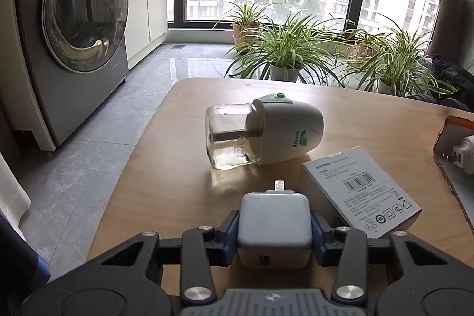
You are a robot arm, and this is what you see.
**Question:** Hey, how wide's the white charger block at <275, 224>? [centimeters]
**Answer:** Side to side, the width of the white charger block at <275, 224> is about 3.7 centimeters.

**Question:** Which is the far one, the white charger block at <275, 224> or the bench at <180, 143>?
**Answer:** Of the white charger block at <275, 224> and the bench at <180, 143>, the one sitting further away is the bench.

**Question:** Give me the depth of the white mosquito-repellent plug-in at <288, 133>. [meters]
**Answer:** Relative to the camera, the white mosquito-repellent plug-in at <288, 133> sits at a depth of 0.190 meters.

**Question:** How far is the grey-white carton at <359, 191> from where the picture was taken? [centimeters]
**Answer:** Measured from the camera, the grey-white carton at <359, 191> is 16.5 centimeters away.

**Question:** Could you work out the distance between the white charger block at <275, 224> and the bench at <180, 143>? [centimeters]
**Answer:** Measured point to point, the white charger block at <275, 224> and the bench at <180, 143> are 13.8 centimeters apart.

